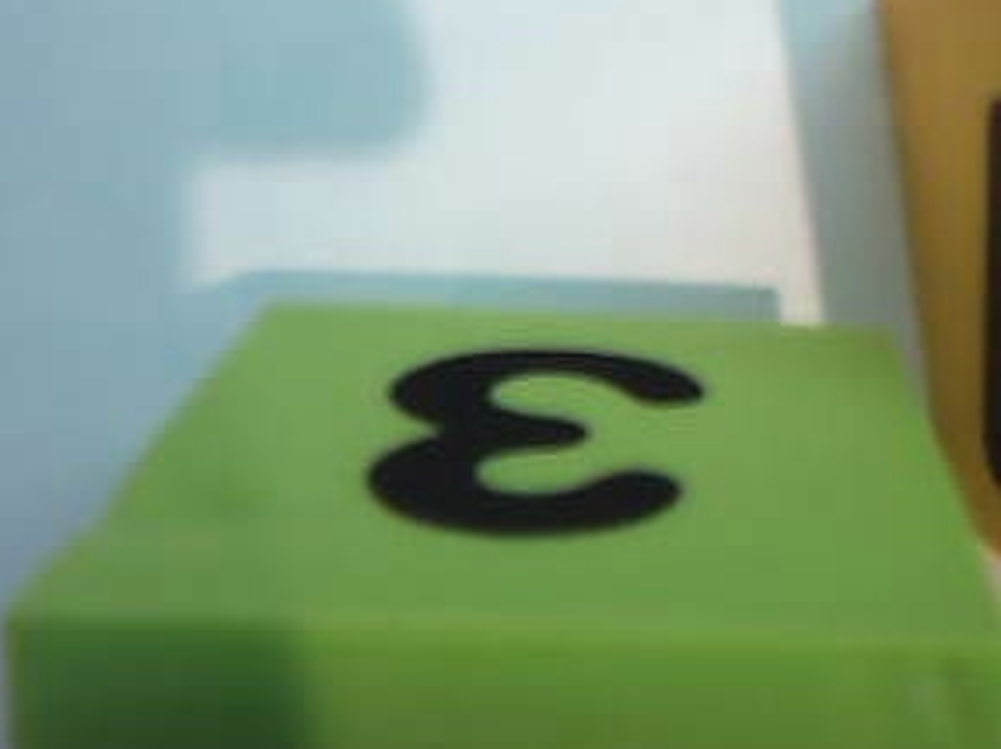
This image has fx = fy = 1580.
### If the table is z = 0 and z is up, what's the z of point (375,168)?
Relative to the table, the height of point (375,168) is 0.0 cm.

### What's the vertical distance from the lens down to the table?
The lens's height over the table is 14.8 cm.

